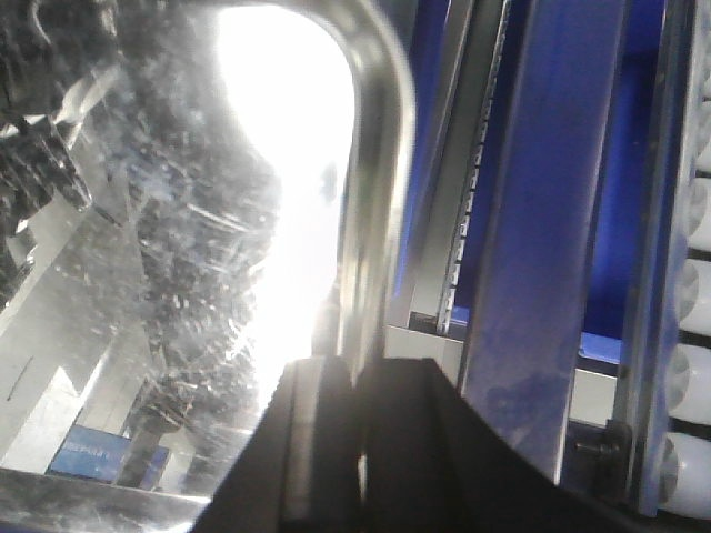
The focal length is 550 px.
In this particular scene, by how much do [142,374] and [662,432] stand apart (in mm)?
193

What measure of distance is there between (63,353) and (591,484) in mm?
204

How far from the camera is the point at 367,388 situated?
104 millimetres

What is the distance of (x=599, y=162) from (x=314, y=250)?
0.122 metres

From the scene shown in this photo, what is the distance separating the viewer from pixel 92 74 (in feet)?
0.477

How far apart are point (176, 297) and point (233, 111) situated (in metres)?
0.059

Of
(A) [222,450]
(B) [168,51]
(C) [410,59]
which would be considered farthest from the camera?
(C) [410,59]

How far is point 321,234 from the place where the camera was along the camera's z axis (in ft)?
0.499

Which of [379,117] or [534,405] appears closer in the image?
[379,117]

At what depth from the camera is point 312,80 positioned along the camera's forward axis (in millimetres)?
144

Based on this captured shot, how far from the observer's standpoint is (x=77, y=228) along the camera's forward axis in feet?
0.540

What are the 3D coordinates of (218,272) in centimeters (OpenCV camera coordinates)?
(-4.0, 0.7, 16.2)

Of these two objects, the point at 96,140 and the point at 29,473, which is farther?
the point at 29,473

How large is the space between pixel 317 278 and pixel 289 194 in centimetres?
2.5

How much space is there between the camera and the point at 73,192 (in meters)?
0.161

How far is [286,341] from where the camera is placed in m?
0.165

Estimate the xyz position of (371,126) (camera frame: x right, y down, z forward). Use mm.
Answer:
(5, -33, 147)

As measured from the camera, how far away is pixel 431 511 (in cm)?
7.2

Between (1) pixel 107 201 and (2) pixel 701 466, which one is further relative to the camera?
(2) pixel 701 466

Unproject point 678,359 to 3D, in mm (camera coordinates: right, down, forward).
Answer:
(128, 44, 220)

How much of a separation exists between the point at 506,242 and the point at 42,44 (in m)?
0.155

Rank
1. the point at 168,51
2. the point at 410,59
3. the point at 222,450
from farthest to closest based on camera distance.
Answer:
1. the point at 410,59
2. the point at 222,450
3. the point at 168,51

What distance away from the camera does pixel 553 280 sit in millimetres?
198
